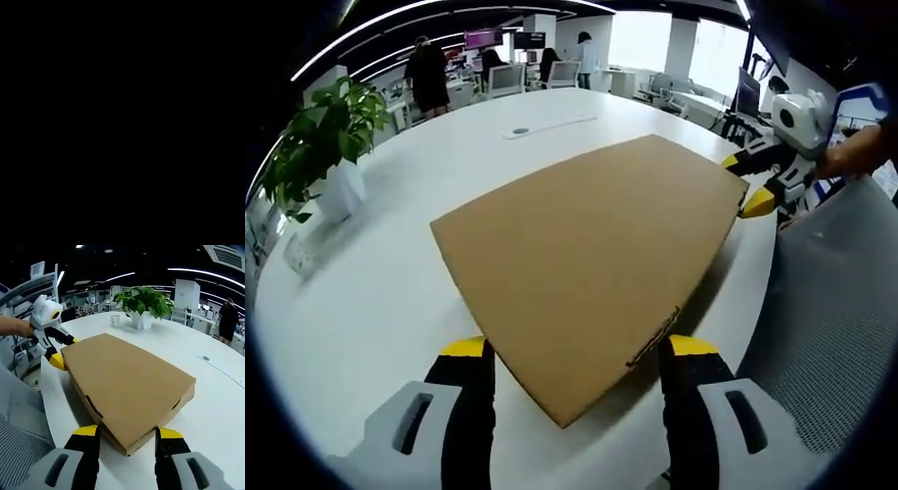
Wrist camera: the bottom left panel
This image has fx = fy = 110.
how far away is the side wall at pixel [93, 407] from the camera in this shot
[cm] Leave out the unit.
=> 11.1
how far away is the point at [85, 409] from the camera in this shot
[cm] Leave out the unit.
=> 22.0
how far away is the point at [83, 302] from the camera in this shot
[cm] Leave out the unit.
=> 542.7
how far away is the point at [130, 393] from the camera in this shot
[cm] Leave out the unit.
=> 12.6
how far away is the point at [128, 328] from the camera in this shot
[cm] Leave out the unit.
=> 70.7
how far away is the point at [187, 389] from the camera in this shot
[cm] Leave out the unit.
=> 12.4
